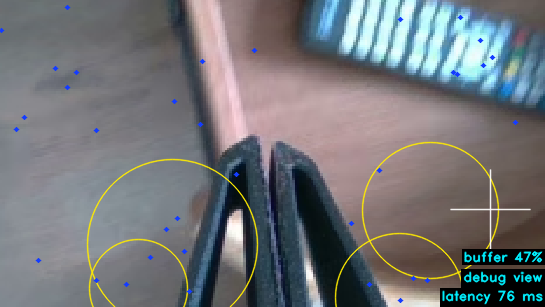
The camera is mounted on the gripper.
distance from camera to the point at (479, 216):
16.9 inches
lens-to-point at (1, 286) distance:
34.6 inches
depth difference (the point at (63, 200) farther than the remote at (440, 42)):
18.8 inches
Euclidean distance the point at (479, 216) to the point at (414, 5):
5.8 inches
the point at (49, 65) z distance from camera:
34.5 inches
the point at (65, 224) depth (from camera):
35.0 inches
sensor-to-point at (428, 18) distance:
16.0 inches
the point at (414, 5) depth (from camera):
15.9 inches
